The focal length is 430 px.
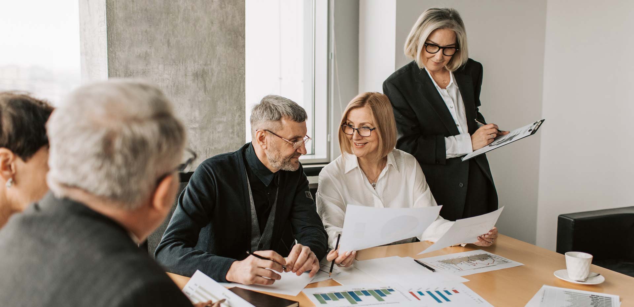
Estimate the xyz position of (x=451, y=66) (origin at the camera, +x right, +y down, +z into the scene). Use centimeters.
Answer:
(73, -47, 231)

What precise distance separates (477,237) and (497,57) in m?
1.99

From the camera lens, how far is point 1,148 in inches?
36.5

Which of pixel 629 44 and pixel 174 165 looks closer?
pixel 174 165

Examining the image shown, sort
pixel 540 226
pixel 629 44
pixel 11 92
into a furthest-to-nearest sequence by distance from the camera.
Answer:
pixel 540 226 > pixel 629 44 > pixel 11 92

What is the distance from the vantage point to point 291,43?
10.2 feet

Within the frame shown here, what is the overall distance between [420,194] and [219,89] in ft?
4.32

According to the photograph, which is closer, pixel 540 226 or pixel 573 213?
pixel 573 213

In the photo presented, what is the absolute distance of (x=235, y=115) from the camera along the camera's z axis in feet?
8.57

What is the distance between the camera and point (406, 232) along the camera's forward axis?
1511mm

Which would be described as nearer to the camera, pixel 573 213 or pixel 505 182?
pixel 573 213

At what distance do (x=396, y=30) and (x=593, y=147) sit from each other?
1.72 metres

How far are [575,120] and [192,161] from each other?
3.21m

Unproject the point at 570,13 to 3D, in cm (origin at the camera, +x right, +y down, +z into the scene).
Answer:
(190, -105, 322)

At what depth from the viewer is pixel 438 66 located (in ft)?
7.52

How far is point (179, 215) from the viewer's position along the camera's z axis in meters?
1.55

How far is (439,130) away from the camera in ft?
7.58

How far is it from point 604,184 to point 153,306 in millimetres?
3400

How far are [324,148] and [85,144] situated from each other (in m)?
2.58

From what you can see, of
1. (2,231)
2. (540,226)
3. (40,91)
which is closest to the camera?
(2,231)

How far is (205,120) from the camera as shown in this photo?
8.29 ft

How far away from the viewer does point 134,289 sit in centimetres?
54

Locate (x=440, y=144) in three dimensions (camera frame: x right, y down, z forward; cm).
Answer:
(64, -5, 223)
